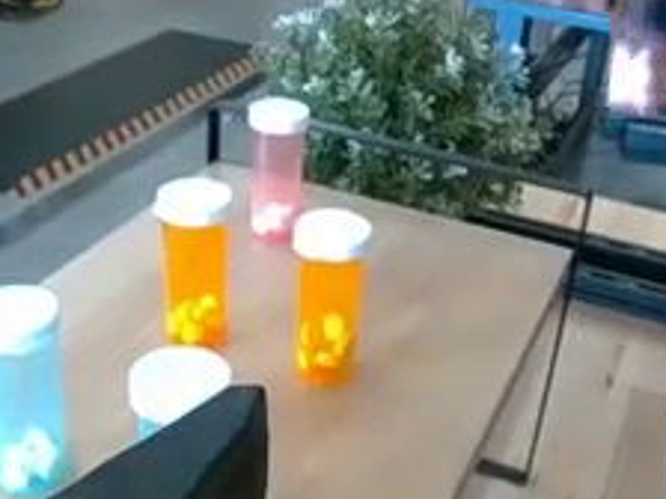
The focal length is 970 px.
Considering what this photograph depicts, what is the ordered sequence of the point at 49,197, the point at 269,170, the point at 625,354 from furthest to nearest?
the point at 49,197 → the point at 625,354 → the point at 269,170

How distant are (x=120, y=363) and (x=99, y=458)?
5.3 centimetres

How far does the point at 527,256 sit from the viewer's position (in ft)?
1.497

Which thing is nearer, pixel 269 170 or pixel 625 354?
pixel 269 170

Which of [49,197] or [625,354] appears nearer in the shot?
[625,354]

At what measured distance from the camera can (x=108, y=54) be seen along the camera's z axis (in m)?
3.617

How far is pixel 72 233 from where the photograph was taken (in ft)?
8.079

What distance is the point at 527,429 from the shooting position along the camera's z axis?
0.573 m

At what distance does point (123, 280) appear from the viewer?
0.418m

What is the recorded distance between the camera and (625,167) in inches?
104.92

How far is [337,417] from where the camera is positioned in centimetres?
34.5

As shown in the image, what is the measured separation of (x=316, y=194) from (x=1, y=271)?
76.32 inches

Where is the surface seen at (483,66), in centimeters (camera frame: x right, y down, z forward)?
(9.2, -11.1, 58.5)

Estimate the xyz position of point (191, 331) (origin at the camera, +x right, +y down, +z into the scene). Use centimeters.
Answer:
(-5.4, 3.2, 37.5)

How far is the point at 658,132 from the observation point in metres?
2.685

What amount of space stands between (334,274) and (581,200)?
1.796 feet

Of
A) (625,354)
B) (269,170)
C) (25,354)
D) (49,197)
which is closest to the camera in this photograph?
(25,354)

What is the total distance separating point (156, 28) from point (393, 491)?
3.803m

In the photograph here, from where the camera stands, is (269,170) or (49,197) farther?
(49,197)

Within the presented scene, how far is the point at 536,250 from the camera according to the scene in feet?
1.519

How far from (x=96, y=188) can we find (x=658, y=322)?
2194 millimetres

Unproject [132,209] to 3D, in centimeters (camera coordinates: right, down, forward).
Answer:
(-52.4, -10.5, 259.5)

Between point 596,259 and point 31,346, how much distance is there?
0.540 metres
